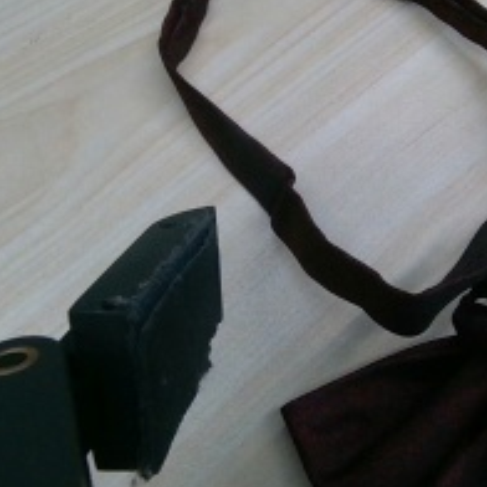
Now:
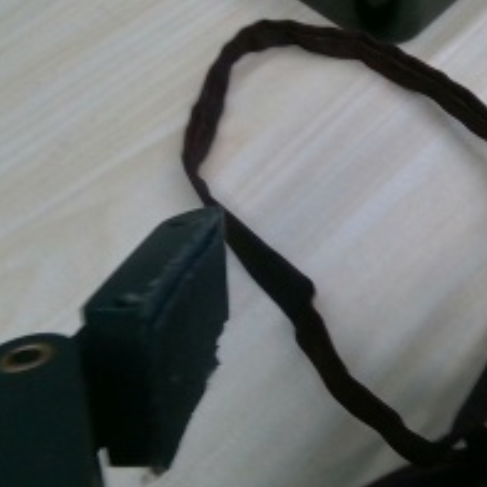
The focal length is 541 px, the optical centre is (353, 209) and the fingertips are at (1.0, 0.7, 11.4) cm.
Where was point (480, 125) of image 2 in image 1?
[477, 30]
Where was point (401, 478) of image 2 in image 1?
[382, 366]
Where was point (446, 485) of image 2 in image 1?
[429, 372]
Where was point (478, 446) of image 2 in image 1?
[467, 325]
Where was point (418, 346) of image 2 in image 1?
[405, 242]
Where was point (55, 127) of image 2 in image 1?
[27, 24]
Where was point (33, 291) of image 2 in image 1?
out of view
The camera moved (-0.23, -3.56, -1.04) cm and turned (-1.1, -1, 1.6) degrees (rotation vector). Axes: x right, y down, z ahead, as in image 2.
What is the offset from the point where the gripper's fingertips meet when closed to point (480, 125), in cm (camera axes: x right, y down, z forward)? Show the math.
Same point in image 1: (477, 30)
Lens distortion: small
Without the rotation = (477, 30) rotated by (1.1, 1, -1.6) degrees = (483, 14)
Shift in y = 14 - 125 = -111 px
Pixels from centre = 14 - 209 = -195 px
Depth = (focal length * move down - pixels from centre * move ahead) / shift = (541 * (-3.56) - (-195) * (-1.04)) / (-111) = (-1925.96 - 202.8) / (-111) = -2128.76 / (-111) = 19.2 cm
Right of the camera = (x - centre x) * depth / focal length = (480 - 353) * 19.2 / 541 = 4.5 cm
Down from the camera = (y - centre y) * depth / focal length = (125 - 209) * 19.2 / 541 = -3.0 cm
Offset = (right, down, depth) - fingertips = (4.5, -3.0, 19.2) - (1.0, 0.7, 11.4) = (3.5, -3.7, 7.8) cm
Between the fingers? no
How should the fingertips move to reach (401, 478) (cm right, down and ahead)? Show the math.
Same point in image 1: (382, 366)
Lens distortion: small
Without the rotation = (382, 366) rotated by (1.1, 1, -1.6) degrees = (396, 354)
Shift in y = 354 - 478 = -124 px
Pixels from centre = 354 - 209 = 145 px
Depth = (focal length * move down - pixels from centre * move ahead) / shift = (541 * (-3.56) - 145 * (-1.04)) / (-124) = (-1925.96 - (-150.8)) / (-124) = -1775.16 / (-124) = 14.3 cm
Right of the camera = (x - centre x) * depth / focal length = (401 - 353) * 14.3 / 541 = 1.3 cm
Down from the camera = (y - centre y) * depth / focal length = (478 - 209) * 14.3 / 541 = 7.1 cm
Offset = (right, down, depth) - fingertips = (1.3, 7.1, 14.3) - (1.0, 0.7, 11.4) = (0.3, 6.4, 2.9) cm
Between the fingers? no
